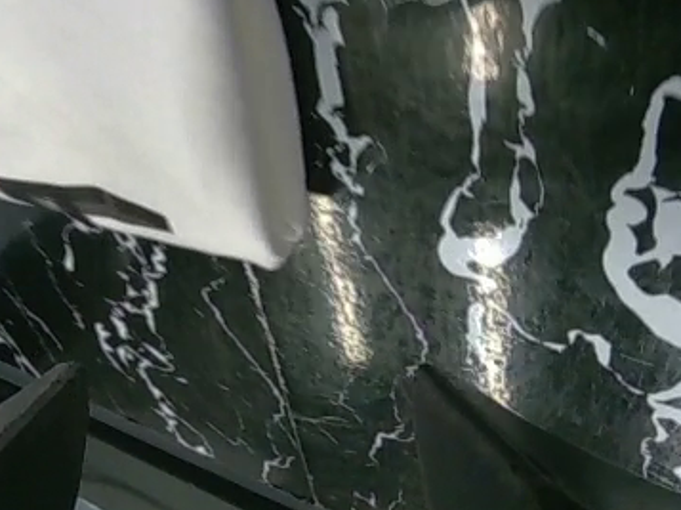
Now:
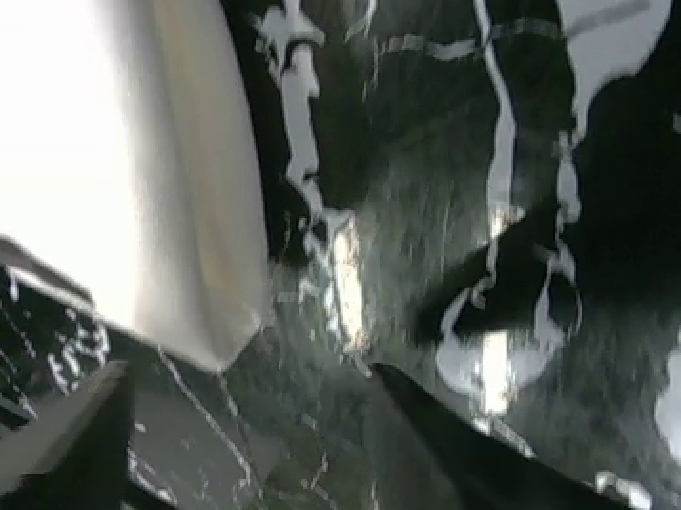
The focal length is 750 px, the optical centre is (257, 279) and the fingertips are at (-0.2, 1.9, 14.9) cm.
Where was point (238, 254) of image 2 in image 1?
[282, 166]
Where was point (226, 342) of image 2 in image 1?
[277, 242]
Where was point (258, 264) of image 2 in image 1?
[297, 179]
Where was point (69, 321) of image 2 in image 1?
[120, 283]
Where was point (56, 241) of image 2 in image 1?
[137, 179]
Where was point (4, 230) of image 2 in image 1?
[88, 180]
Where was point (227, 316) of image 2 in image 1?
[277, 218]
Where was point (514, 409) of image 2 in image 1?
[501, 286]
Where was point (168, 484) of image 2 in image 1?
[205, 437]
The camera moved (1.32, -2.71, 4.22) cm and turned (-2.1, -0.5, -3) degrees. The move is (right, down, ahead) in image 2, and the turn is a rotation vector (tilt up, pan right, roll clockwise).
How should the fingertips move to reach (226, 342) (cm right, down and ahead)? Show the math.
Same point in image 1: (277, 242)
Lens distortion: small
Without the rotation = (277, 242) rotated by (2.1, 0.5, 3) degrees = (286, 216)
Disparity in y = 216 - 342 = -126 px
Pixels from centre = 216 - 279 = -63 px
Depth = (focal length * move down - pixels from centre * move ahead) / disparity = (750 * (-2.71) - (-63) * 4.22) / (-126) = (-2032.5 - (-265.86)) / (-126) = -1766.64 / (-126) = 14.0 cm
Right of the camera = (x - centre x) * depth / focal length = (226 - 257) * 14.0 / 750 = -0.6 cm
Down from the camera = (y - centre y) * depth / focal length = (342 - 279) * 14.0 / 750 = 1.2 cm
From the fingertips = (right, down, depth) - fingertips = (-0.6, 1.2, 14.0) - (-0.2, 1.9, 14.9) = (-0.4, -0.7, -0.9) cm
Would closing now pinch that exact spot? maybe
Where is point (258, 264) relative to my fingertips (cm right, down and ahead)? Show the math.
Same point in image 1: (297, 179)
Lens distortion: small
Without the rotation = (297, 179) rotated by (2.1, 0.5, 3) degrees = (310, 153)
Disparity in y = 153 - 264 = -111 px
Pixels from centre = 153 - 279 = -126 px
Depth = (focal length * move down - pixels from centre * move ahead) / disparity = (750 * (-2.71) - (-126) * 4.22) / (-111) = (-2032.5 - (-531.72)) / (-111) = -1500.78 / (-111) = 13.5 cm
Right of the camera = (x - centre x) * depth / focal length = (258 - 257) * 13.5 / 750 = 0.0 cm
Down from the camera = (y - centre y) * depth / focal length = (264 - 279) * 13.5 / 750 = -0.3 cm
From the fingertips = (right, down, depth) - fingertips = (0.0, -0.3, 13.5) - (-0.2, 1.9, 14.9) = (0.2, -2.2, -1.4) cm
Would closing now pinch that exact spot? no
